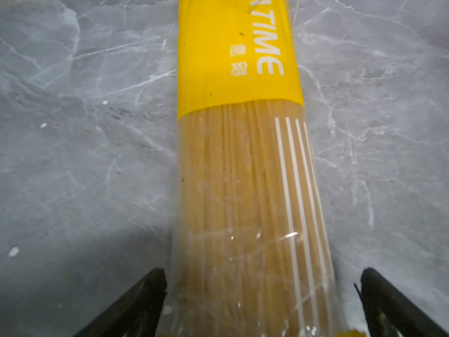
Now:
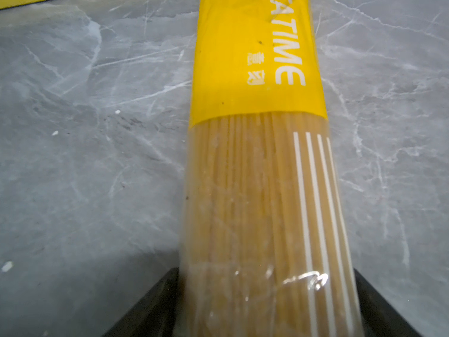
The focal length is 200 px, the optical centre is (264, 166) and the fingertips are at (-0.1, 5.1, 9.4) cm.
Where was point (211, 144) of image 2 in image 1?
[202, 132]
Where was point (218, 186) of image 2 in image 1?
[211, 168]
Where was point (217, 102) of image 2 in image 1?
[205, 94]
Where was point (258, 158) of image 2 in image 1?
[245, 142]
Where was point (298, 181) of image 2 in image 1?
[280, 161]
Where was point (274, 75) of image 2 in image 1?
[255, 65]
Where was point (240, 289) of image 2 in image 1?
[236, 250]
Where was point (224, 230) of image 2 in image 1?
[220, 205]
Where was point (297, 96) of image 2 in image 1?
[276, 85]
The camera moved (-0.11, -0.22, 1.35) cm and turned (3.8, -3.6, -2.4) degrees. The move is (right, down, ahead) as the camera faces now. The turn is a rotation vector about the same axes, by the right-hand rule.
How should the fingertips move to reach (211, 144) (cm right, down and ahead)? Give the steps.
Same point in image 1: (202, 132)
Lens distortion: small
Corrected for the turn = (202, 132) rotated by (-3.8, 3.6, 2.4) degrees = (217, 144)
Shift in x = 217 − 211 = 6 px, too small to triangulate
Depth by eye ≈ 9.3 cm
Right of the camera = (x − centre x) × depth / focal length = (211 − 264) × 9.3 / 200 = -2.5 cm
Down from the camera = (y − centre y) × depth / focal length = (144 − 166) × 9.3 / 200 = -1.0 cm
From the fingertips = (right, down, depth) − fingertips = (-2.5, -1.0, 9.3) − (-0.1, 5.1, 9.4) = (-2.4, -6.1, -0.1) cm
Would the fingertips close on that exact spot? no
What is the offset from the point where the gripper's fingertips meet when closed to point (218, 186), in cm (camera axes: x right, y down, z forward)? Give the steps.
Same point in image 1: (211, 168)
Lens distortion: small
Corrected for the turn = (211, 168) rotated by (-3.8, 3.6, 2.4) degrees = (224, 179)
Shift in y = 179 − 186 = -7 px, too small to triangulate
Depth by eye ≈ 8.4 cm
Right of the camera = (x − centre x) × depth / focal length = (218 − 264) × 8.4 / 200 = -1.9 cm
Down from the camera = (y − centre y) × depth / focal length = (186 − 166) × 8.4 / 200 = 0.8 cm
From the fingertips = (right, down, depth) − fingertips = (-1.9, 0.8, 8.4) − (-0.1, 5.1, 9.4) = (-1.8, -4.3, -1.0) cm
Would the fingertips close on that exact spot? no
